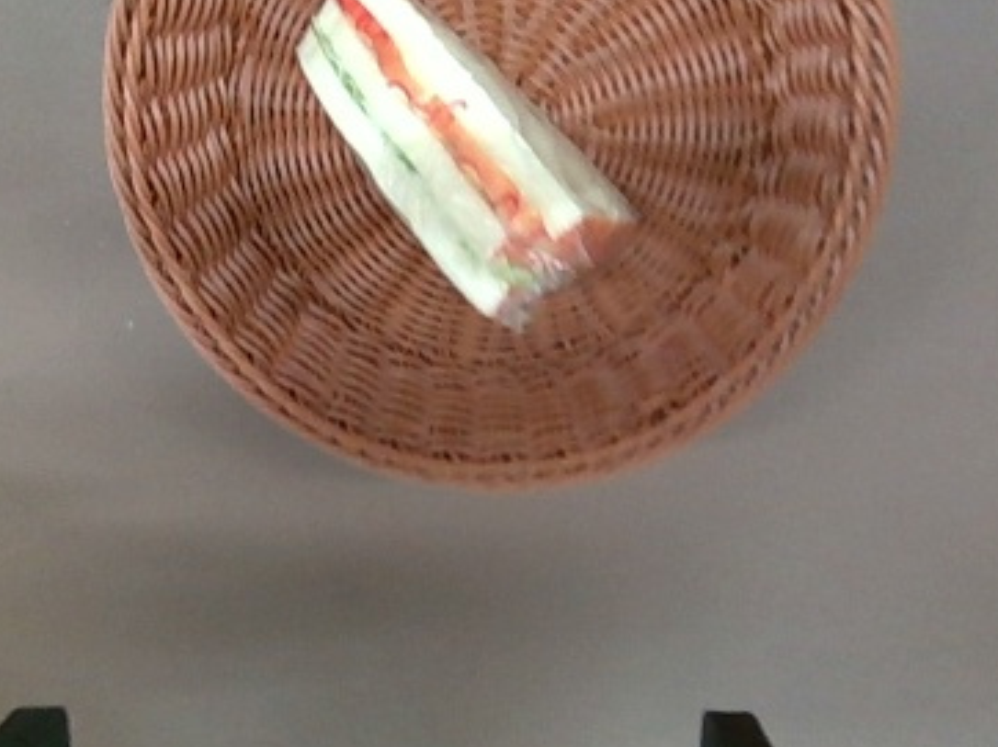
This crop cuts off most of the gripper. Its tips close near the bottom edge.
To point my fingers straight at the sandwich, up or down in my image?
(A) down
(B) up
(B)
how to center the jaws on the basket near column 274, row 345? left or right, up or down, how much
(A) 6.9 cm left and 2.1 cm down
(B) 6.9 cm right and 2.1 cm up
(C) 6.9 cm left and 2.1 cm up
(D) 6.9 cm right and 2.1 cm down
(C)
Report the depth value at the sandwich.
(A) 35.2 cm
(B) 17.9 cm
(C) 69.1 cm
(A)
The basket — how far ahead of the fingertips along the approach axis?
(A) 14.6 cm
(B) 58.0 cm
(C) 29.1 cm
(C)
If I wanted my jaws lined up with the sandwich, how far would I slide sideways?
0.7 cm right
